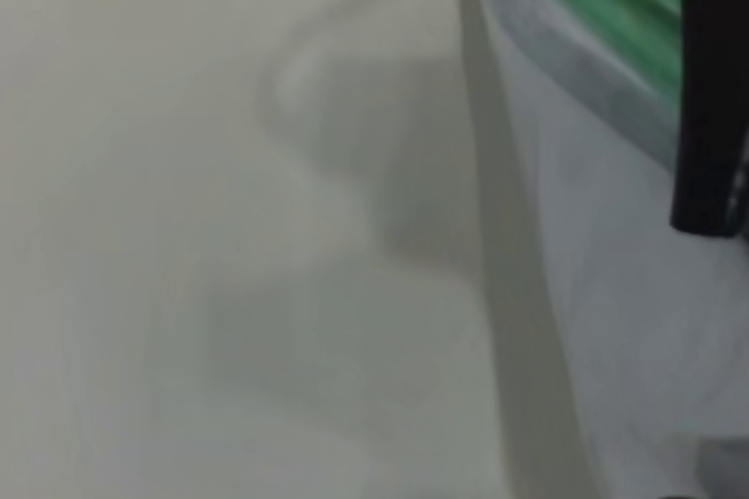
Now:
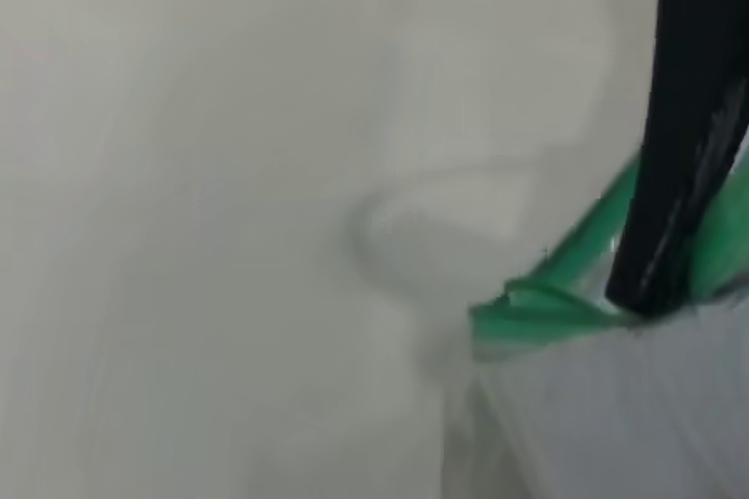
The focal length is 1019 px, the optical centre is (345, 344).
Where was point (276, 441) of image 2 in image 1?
[156, 346]
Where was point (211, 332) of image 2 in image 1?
[53, 233]
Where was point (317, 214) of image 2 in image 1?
[144, 55]
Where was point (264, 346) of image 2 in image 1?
[118, 235]
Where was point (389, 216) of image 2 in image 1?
[230, 38]
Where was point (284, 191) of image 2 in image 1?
[98, 34]
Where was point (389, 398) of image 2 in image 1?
[274, 265]
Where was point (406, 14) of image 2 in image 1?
out of view
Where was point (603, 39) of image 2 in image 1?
out of view
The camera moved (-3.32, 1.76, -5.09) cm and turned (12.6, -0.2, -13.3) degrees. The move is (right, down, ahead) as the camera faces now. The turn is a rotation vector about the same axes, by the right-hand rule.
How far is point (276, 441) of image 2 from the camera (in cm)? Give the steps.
Match in image 1: (156, 346)
Lens distortion: small
With the camera's turn undone = (156, 346) rotated by (-12.6, 0.2, 13.3) degrees = (134, 527)
Parallax in x = 134 - 276 = -142 px
Pixels from centre = 134 - 345 = -211 px
Depth = (focal length × move right - pixels from centre × move ahead) / parallax = (1019 × (-3.32) - (-211) × (-5.09)) / (-142) = (-3383.08 - 1073.99) / (-142) = -4457.07 / (-142) = 31.4 cm
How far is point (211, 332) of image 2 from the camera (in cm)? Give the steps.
Match in image 1: (53, 233)
Lens distortion: small
With the camera's turn undone = (53, 233) rotated by (-12.6, 0.2, 13.3) degrees = (66, 392)
Parallax in x = 66 - 211 = -145 px
Pixels from centre = 66 - 345 = -279 px
Depth = (focal length × move right - pixels from centre × move ahead) / parallax = (1019 × (-3.32) - (-279) × (-5.09)) / (-145) = (-3383.08 - 1420.11) / (-145) = -4803.19 / (-145) = 33.1 cm
